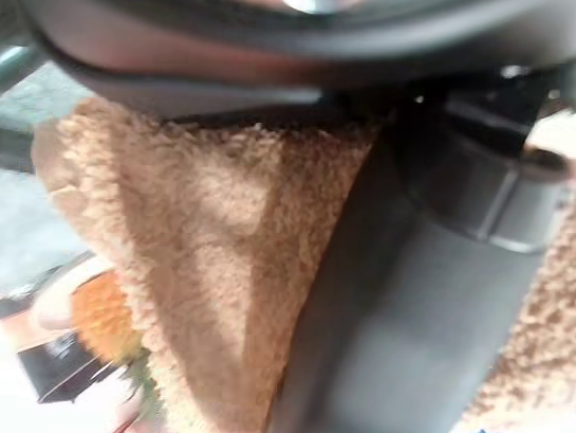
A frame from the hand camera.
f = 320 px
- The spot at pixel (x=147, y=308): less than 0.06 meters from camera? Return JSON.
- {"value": false}
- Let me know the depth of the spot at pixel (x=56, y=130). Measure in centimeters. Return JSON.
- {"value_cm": 10.0}
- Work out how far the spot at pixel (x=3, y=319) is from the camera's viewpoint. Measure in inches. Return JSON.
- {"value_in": 17.1}
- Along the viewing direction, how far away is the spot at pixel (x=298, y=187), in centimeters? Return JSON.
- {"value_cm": 9.2}
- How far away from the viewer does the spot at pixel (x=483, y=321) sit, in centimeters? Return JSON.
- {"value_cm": 6.6}
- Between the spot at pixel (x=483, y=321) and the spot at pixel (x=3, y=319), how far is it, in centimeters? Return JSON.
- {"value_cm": 56.8}
